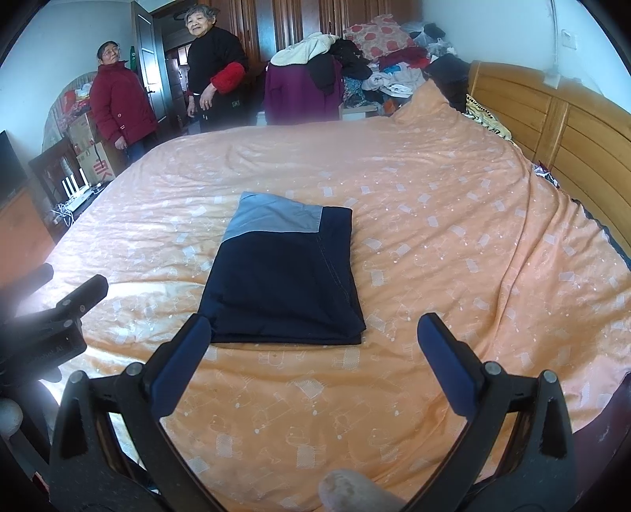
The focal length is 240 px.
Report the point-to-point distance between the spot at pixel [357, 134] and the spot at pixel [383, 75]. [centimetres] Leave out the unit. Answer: 73.7
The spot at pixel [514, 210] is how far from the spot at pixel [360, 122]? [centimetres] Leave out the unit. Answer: 97.4
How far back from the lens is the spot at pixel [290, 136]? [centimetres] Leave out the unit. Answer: 101.1
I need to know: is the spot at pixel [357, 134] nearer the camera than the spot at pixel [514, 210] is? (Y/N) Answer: N
